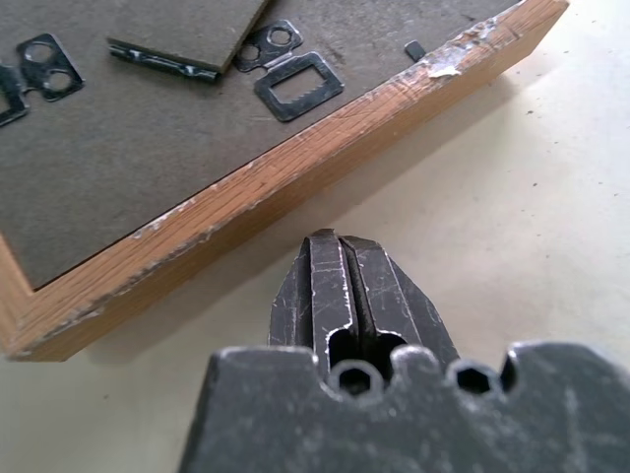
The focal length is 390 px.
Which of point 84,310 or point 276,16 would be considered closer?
point 84,310

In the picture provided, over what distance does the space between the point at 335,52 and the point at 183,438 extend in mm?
106

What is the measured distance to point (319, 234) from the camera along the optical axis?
93 mm

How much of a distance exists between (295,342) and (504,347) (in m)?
0.068

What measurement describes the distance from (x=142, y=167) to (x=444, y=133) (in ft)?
0.304

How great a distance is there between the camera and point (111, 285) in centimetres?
7.9

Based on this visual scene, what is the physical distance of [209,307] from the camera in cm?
10.7

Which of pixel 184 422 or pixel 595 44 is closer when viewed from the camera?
pixel 184 422

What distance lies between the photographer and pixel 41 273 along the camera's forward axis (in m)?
0.078

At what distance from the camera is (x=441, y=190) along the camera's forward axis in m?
0.120

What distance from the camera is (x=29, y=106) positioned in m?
0.093

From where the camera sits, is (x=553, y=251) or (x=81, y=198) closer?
(x=81, y=198)

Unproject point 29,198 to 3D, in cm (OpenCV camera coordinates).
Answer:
(-6.2, -0.8, 8.5)

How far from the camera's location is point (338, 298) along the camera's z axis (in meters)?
0.068

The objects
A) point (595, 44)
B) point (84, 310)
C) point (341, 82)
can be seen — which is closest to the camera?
point (84, 310)

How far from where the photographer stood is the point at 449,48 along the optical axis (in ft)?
0.334

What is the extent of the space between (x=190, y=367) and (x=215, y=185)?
0.163ft

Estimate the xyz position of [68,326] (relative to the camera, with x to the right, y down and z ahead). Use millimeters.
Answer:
(-48, 18, 77)

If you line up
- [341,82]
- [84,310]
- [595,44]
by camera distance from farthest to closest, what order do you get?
1. [595,44]
2. [341,82]
3. [84,310]

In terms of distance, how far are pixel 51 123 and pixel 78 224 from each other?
0.029 meters

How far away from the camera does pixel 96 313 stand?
0.079 metres

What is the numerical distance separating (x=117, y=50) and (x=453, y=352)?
0.340 feet

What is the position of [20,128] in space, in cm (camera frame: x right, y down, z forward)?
(-6.9, -2.6, 9.1)
